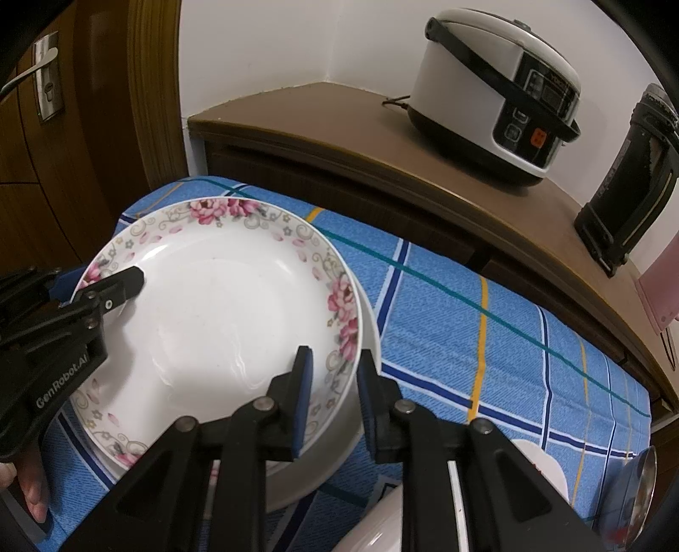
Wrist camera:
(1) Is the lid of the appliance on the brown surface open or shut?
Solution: Shut.
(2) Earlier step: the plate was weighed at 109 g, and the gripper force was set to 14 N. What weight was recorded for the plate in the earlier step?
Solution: 109 g.
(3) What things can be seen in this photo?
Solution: There are a floral plate, other white dishes, a metal container, a cooker, a black flask, a pink object, a striped cloth, a door and black grippers.
(4) Say whether the spot at (x=500, y=353) is located less than 7cm from the camera that shot this. Yes or no?
Solution: no
(5) What's the distance from my viewpoint to the plain white plate at (x=348, y=429)? In cm, please. Just the number.
Solution: 11.2
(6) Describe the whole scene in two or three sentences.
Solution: A white plate with pink flowers around its rim is by the gripper jaws, above a table with a blue striped cloth. Other white dishes and a shiny metal container are also on the table. Behind it, a white and black cooker and a black flask stand on a brown surface, with a wooden door to the left.
